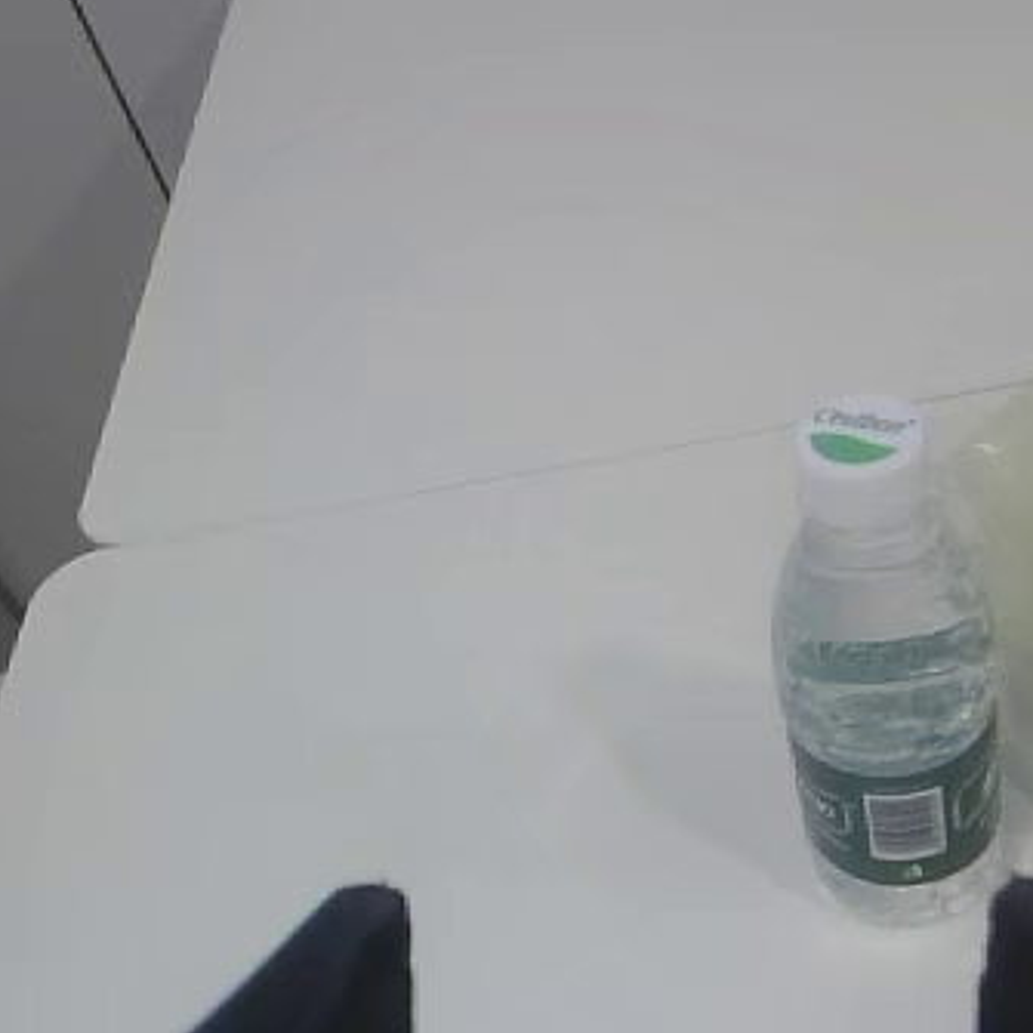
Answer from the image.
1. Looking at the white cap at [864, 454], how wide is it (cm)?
2.8cm
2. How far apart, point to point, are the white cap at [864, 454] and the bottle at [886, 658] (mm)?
59mm
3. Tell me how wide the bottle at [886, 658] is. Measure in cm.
5.6cm
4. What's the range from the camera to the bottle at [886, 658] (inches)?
14.7in
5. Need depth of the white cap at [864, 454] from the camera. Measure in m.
0.340m
